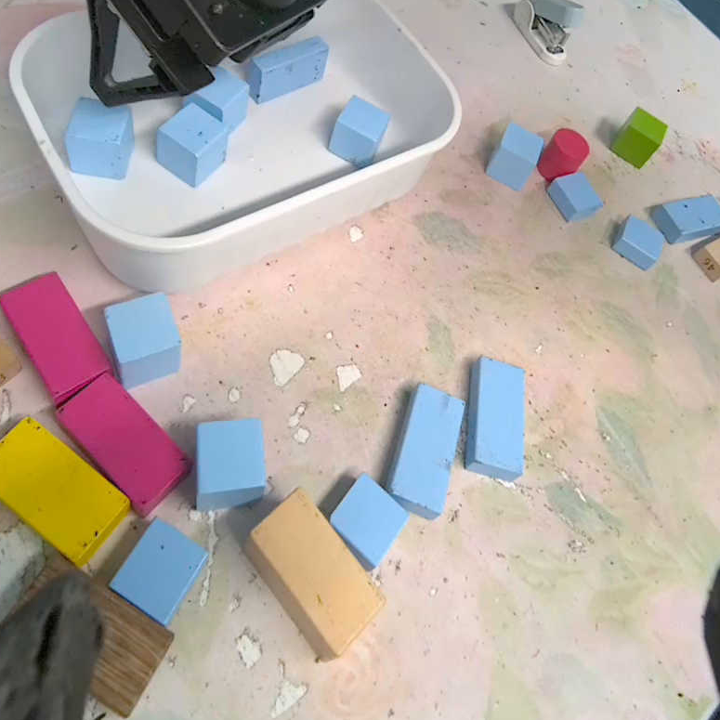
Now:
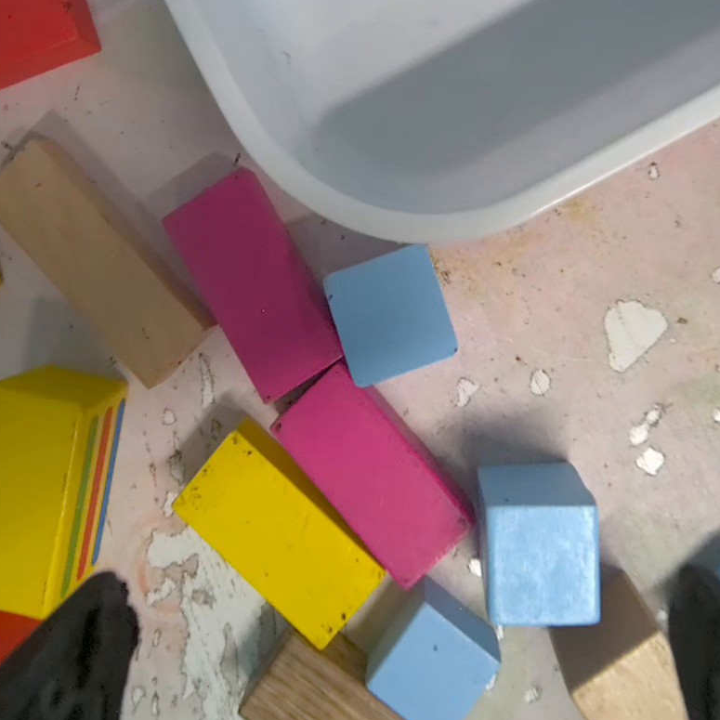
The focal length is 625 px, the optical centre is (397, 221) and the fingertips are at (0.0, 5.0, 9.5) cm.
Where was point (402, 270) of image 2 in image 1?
[153, 303]
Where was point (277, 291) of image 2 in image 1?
[70, 332]
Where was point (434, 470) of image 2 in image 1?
[165, 438]
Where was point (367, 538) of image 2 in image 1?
[115, 477]
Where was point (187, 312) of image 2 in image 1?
[4, 350]
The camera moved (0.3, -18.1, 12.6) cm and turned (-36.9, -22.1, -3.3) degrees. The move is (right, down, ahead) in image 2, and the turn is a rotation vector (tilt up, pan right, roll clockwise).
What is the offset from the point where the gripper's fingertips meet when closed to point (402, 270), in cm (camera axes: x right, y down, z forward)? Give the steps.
Same point in image 1: (153, 303)
Lens distortion: small
With the camera's turn undone = (153, 303) rotated by (36.9, 22.1, 3.3) degrees = (407, -136)
Disparity in y = -136 − 270 = -406 px
Pixels from centre = -136 − 221 = -357 px
Depth = (focal length × move down − pixels from centre × move ahead) / disparity = (625 × (-18.1) − (-357) × 12.6) / (-406) = (-11312.5 − (-4498.2)) / (-406) = -6814.3 / (-406) = 16.8 cm
Right of the camera = (x − centre x) × depth / focal length = (402 − 397) × 16.8 / 625 = 0.1 cm
Down from the camera = (y − centre y) × depth / focal length = (270 − 221) × 16.8 / 625 = 1.3 cm
From the fingertips = (right, down, depth) − fingertips = (0.1, 1.3, 16.8) − (0.0, 5.0, 9.5) = (0.1, -3.7, 7.3) cm
Between the fingers? no
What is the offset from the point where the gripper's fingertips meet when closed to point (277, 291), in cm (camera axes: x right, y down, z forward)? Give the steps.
Same point in image 1: (70, 332)
Lens distortion: small
With the camera's turn undone = (70, 332) rotated by (36.9, 22.1, 3.3) degrees = (332, -101)
Disparity in y = -101 − 291 = -392 px
Pixels from centre = -101 − 221 = -322 px
Depth = (focal length × move down − pixels from centre × move ahead) / disparity = (625 × (-18.1) − (-322) × 12.6) / (-392) = (-11312.5 − (-4057.2)) / (-392) = -7255.3 / (-392) = 18.5 cm
Right of the camera ≈ -3.5 cm
Down from the camera ≈ 1.9 cm
From the fingertips = (right, down, depth) − fingertips = (-3.5, 1.9, 18.5) − (0.0, 5.0, 9.5) = (-3.5, -3.1, 9.0) cm
Between the fingers? no
